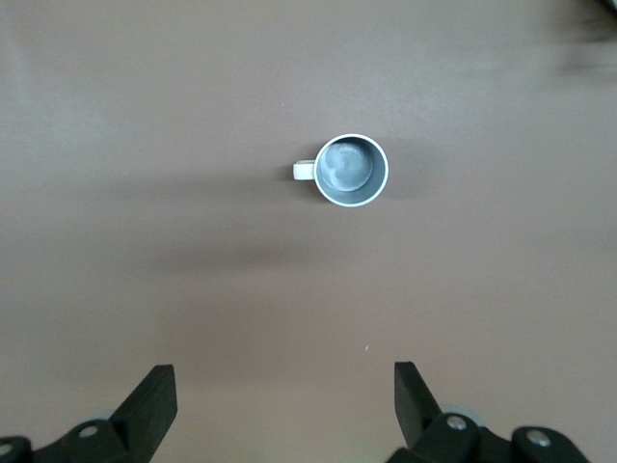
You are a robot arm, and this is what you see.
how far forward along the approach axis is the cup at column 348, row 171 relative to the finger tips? Approx. 0.356 m
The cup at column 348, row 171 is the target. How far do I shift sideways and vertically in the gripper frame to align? Right 0.065 m, then up 0.103 m
